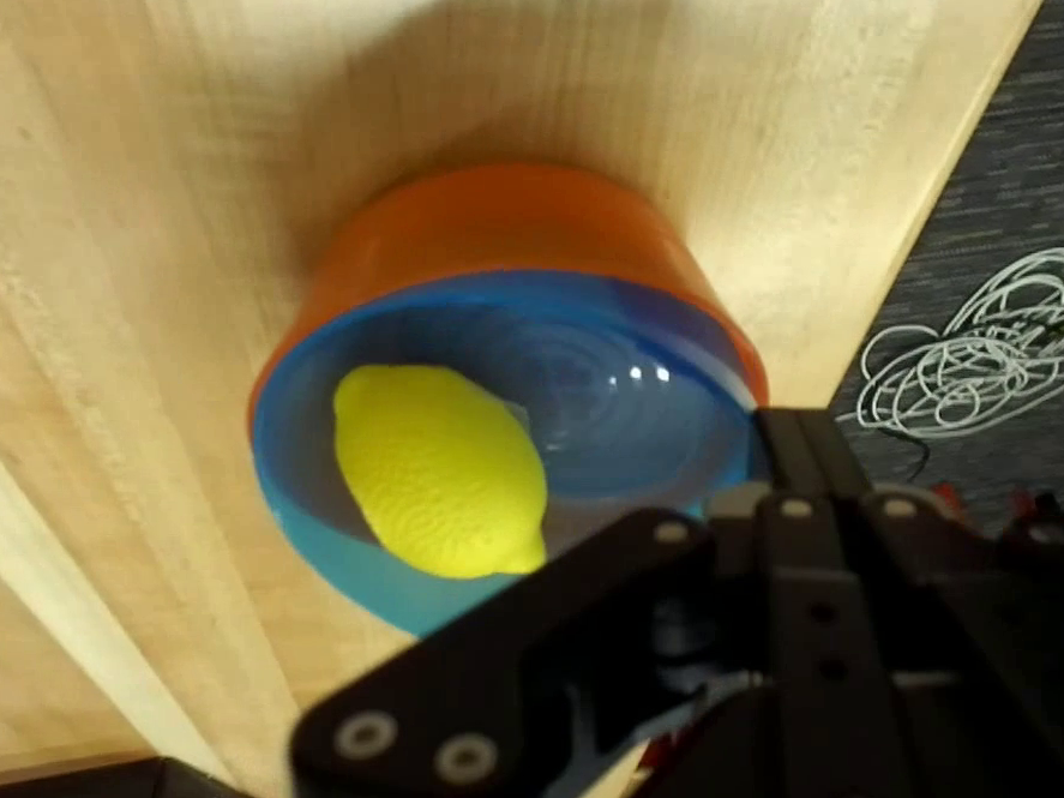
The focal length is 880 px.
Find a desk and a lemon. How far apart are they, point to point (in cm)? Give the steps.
Desk: at (49, 179), depth ≈ 19.3 cm
Lemon: at (442, 469), depth ≈ 18.3 cm
Offset in the image plane ≈ 10.8 cm
Depth offset = 19.3 - 18.3 = 1.0 cm
Total distance = √(offset in the image plane² + depth offset²) = √(10.8² + 1.0²) = 10.8 cm
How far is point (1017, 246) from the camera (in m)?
1.716
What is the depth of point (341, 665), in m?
0.417
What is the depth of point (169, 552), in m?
0.320
